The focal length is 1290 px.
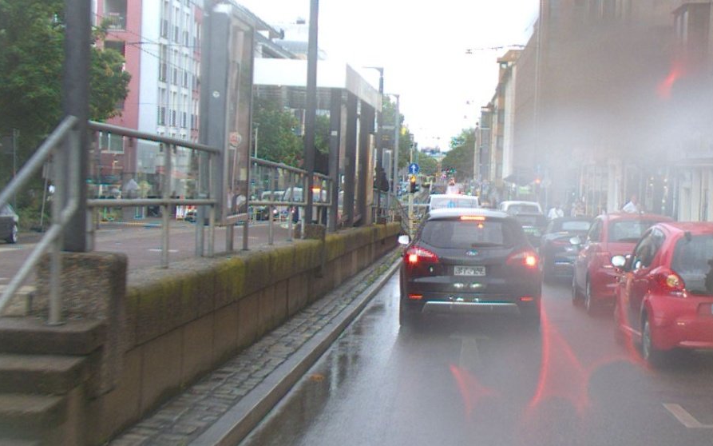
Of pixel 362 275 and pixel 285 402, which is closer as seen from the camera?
pixel 285 402

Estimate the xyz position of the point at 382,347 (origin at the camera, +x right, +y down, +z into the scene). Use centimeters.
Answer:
(28, 131, 1432)

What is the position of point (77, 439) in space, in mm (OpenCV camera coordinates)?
(-1443, 1070, 6921)

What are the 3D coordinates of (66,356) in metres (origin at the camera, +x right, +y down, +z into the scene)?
(-1.44, 0.63, 6.66)

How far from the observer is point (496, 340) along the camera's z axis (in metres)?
15.4

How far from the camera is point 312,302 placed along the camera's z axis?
17557 mm

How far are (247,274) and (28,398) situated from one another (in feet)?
16.9

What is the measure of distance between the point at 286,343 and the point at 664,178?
75.4 feet

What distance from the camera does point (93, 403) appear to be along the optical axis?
23.3ft

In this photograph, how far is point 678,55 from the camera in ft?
101

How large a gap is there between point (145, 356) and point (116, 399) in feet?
2.25

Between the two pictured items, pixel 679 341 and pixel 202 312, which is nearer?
pixel 202 312

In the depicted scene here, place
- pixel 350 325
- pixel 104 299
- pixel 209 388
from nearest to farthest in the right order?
pixel 104 299, pixel 209 388, pixel 350 325

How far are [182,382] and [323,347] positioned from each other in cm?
414

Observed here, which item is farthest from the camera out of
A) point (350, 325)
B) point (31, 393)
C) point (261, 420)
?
point (350, 325)

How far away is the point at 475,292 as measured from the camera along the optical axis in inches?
600

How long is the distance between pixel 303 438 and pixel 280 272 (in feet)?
16.5

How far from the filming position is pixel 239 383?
10.3 m

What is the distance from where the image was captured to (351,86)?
71.5ft

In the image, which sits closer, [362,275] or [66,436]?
[66,436]

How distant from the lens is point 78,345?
6696 mm

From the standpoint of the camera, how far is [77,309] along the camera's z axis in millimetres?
7036

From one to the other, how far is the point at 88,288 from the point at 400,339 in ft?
27.7
